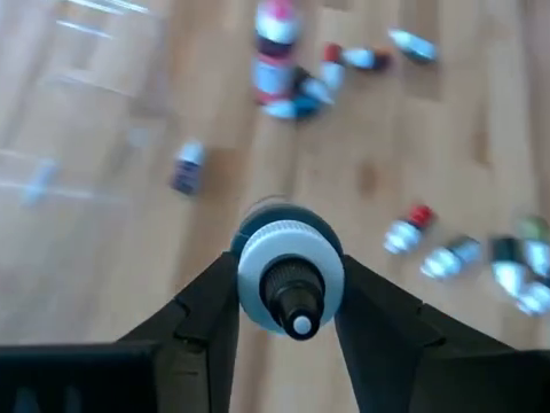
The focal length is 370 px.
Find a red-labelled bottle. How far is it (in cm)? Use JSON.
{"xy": [276, 17], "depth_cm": 27.2}
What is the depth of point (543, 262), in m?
0.304
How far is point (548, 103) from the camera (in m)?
0.375
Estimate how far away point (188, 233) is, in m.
0.317
